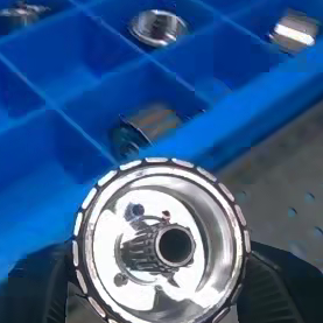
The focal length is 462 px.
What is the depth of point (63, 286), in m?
0.09
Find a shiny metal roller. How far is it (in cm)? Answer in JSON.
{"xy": [131, 229], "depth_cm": 9.8}
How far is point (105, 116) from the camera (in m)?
0.23
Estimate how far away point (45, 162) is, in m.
0.23
